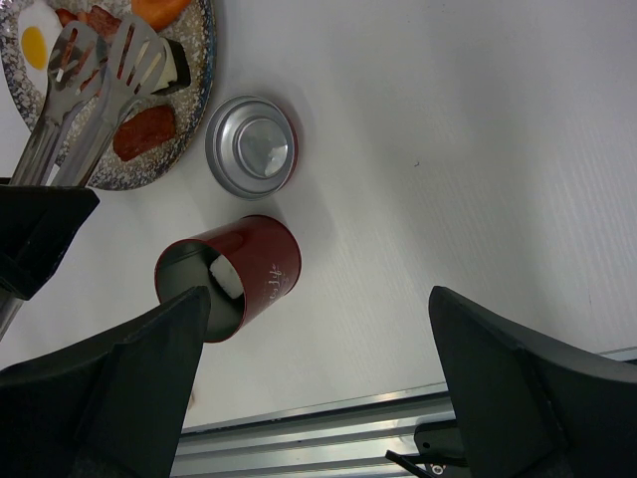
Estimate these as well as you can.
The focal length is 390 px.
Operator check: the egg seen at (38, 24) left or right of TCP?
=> Left, judging by the image.
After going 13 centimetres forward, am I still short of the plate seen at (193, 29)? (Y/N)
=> Y
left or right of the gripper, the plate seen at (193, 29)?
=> Going by the photo, left.
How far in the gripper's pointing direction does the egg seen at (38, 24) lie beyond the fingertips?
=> Around 12.8 inches to go.
